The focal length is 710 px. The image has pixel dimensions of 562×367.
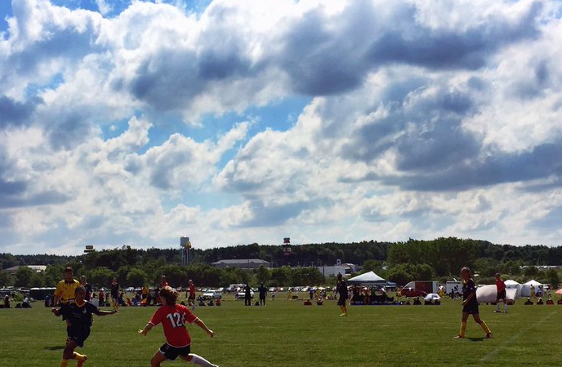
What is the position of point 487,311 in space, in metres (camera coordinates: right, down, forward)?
(12.16, 7.61, 41.41)

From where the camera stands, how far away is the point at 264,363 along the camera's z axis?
16769mm

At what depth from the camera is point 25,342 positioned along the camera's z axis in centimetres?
2407

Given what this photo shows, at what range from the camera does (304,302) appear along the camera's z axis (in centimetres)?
6078

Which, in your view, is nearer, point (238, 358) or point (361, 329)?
point (238, 358)

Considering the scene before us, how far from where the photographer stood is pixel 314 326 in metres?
29.1

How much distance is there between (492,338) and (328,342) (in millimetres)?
5081

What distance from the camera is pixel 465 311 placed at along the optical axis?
2198cm

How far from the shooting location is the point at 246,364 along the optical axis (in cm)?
1673

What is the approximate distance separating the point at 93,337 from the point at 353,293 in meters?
42.3

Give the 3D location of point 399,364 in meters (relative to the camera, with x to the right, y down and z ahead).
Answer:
(2.65, 4.06, 15.77)

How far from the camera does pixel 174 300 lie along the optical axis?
1378 cm

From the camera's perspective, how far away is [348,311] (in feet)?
146

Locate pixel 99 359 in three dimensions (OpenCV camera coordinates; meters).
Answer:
(-4.68, 4.56, 18.70)

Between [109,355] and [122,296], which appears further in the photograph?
[122,296]

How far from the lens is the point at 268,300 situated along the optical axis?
72.5 m

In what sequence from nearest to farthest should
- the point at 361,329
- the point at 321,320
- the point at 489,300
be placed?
1. the point at 361,329
2. the point at 321,320
3. the point at 489,300

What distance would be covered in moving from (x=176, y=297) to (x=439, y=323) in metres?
18.8

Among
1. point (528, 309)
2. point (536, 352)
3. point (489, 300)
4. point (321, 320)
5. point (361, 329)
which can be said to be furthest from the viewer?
point (489, 300)

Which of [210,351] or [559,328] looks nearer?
[210,351]

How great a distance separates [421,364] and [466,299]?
22.2ft

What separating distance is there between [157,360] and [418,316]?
85.3 feet

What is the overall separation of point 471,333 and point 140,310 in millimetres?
31735
